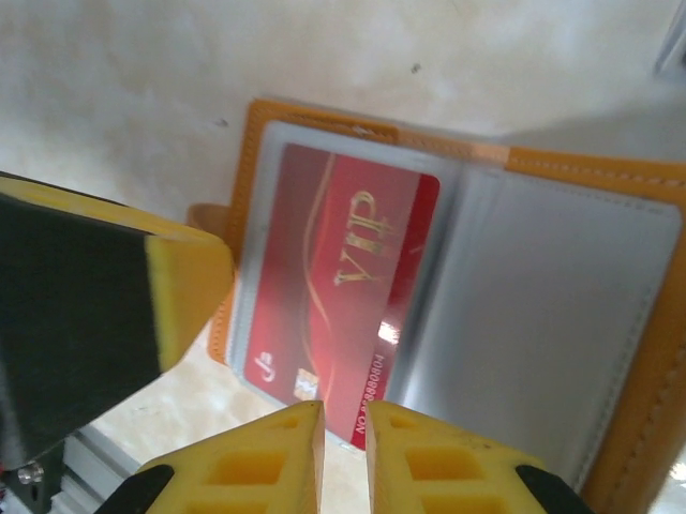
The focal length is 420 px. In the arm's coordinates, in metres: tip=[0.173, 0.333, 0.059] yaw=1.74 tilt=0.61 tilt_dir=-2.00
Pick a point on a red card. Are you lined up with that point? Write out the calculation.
Red card: at (351, 218)
Going straight down, the gripper lands at: (402, 370)
Gap right in the image: about -0.017 m
Gap up in the image: about 0.043 m
Image right, in the arm's axes = (cos(yaw), sin(yaw)) = (cos(1.74), sin(1.74)) = (-0.168, 0.986)
Image up, in the arm's axes = (-sin(yaw), cos(yaw)) = (-0.986, -0.168)
Move = gap right * image right + gap up * image up = -0.017 * (-0.168, 0.986) + 0.043 * (-0.986, -0.168) = (-0.040, -0.024) m
New position = tip + move = (0.173, 0.333) + (-0.040, -0.024) = (0.133, 0.309) m
Length of the move = sqrt((-0.040)^2 + (-0.024)^2) = 0.047 m
Lined up (within 0.02 m)? 0.047 >= 0.02, so no
